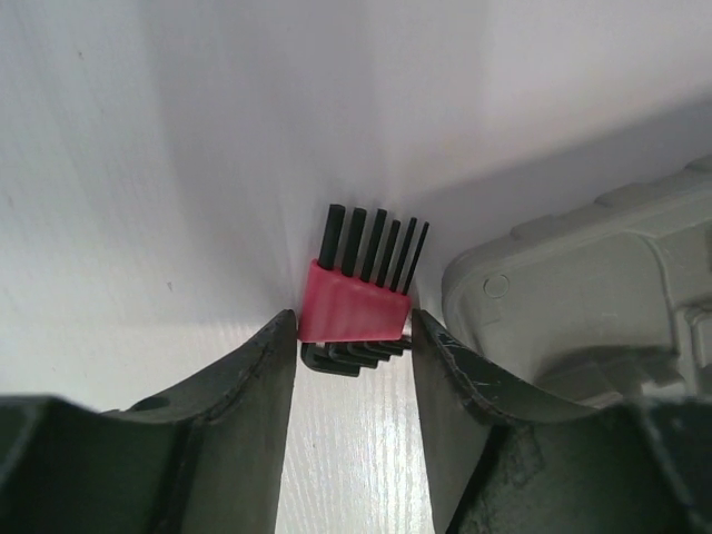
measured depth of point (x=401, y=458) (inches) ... 7.0
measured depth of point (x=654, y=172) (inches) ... 5.1
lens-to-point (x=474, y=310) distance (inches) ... 5.7
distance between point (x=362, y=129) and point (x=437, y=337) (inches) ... 2.5
